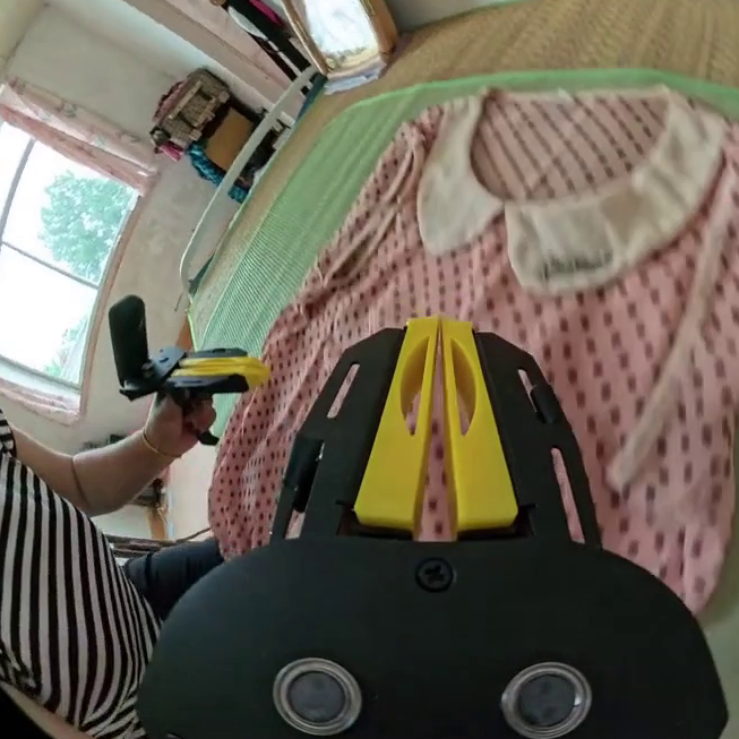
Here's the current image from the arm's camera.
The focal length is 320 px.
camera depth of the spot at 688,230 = 0.128 metres
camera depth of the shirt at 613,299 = 0.169 metres
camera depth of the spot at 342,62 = 0.663 metres
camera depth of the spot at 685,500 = 0.116 metres
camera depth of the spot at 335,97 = 0.704 metres
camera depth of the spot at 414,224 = 0.328 metres
